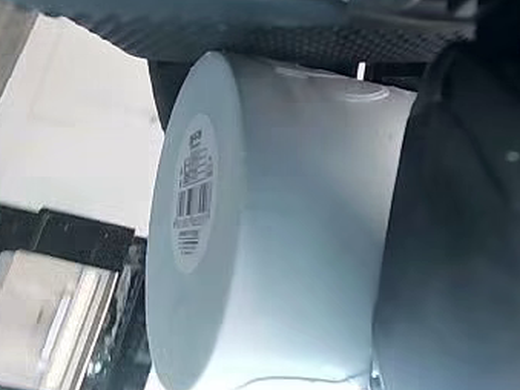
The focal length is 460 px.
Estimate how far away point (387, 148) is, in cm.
8.2
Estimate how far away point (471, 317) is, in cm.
5.2
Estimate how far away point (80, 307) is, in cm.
110.1
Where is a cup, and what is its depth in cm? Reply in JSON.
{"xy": [272, 231], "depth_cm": 7.2}
